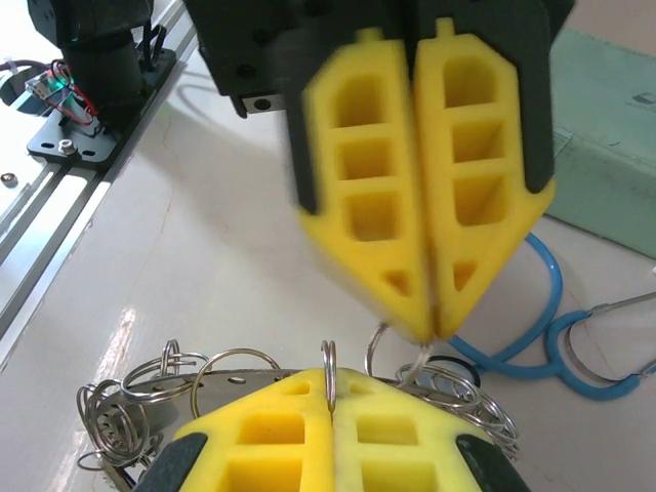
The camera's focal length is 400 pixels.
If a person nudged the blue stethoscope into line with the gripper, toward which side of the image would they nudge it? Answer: Left
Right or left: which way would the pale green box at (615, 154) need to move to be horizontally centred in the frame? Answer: Left
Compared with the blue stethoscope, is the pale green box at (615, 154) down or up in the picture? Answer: Up
